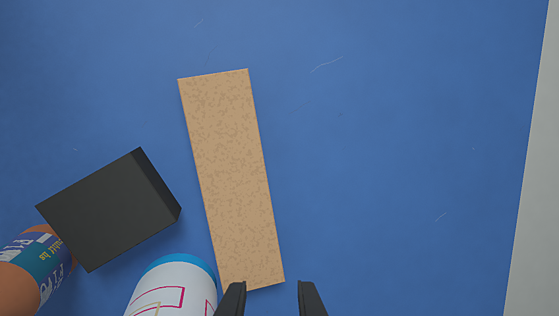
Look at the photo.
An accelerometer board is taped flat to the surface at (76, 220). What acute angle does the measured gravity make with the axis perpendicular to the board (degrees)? 0°.
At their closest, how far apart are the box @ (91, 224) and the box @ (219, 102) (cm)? 2.0 centimeters.
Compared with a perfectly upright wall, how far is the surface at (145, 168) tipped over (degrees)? 0°.
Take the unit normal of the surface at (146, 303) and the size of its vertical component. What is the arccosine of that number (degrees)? 90°.
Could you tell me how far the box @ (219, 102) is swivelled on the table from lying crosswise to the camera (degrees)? 81°.
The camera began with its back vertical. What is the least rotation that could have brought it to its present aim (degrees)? 76°.
